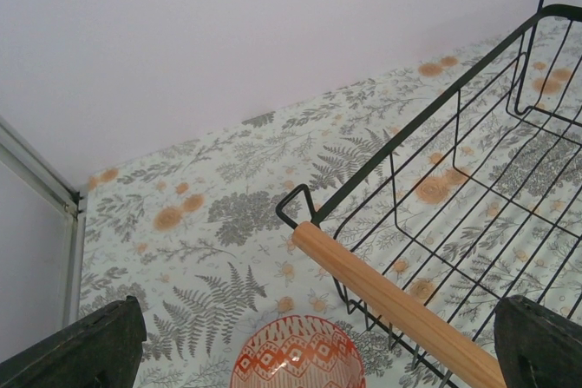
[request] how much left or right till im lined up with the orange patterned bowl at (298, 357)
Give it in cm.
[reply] left by 1.5 cm
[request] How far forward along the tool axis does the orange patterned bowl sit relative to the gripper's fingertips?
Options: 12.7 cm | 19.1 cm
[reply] 19.1 cm
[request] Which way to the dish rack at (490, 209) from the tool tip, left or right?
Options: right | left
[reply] right
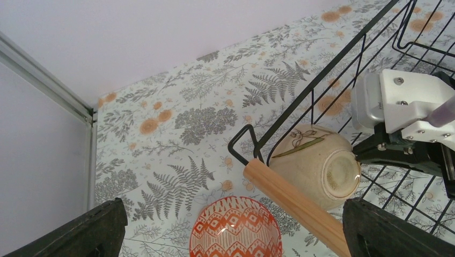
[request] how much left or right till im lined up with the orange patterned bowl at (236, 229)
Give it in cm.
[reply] right by 0.7 cm
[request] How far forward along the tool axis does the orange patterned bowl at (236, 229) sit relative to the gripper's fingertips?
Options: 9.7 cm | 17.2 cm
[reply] 17.2 cm
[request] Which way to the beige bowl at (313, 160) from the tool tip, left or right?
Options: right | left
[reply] right
